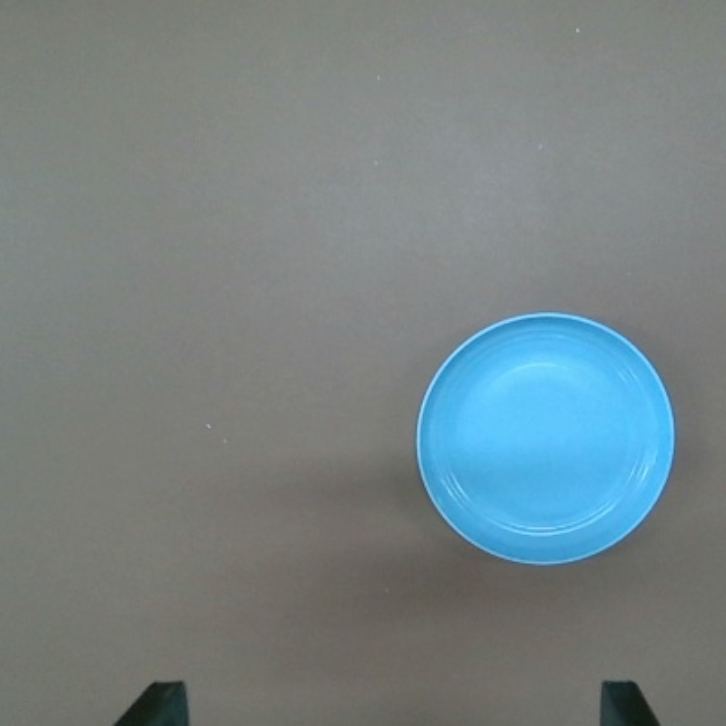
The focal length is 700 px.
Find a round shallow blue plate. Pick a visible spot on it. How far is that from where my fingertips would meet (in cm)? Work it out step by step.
Where the fingertips would meet: at (396, 696), depth ≈ 16.4 cm
Round shallow blue plate: at (546, 441), depth ≈ 55.6 cm
Forward = object depth - fingertip depth = 55.6 - 16.4 = 39.2 cm
Right of the fingertips ≈ 9.4 cm
Down from the fingertips ≈ -5.5 cm
Total distance = √(forward² + right² + down²) = √(39.2² + 9.4² + (-5.5)²) = 40.7 cm
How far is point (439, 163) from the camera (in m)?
0.53
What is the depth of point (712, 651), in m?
0.59
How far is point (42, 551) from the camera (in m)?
0.60
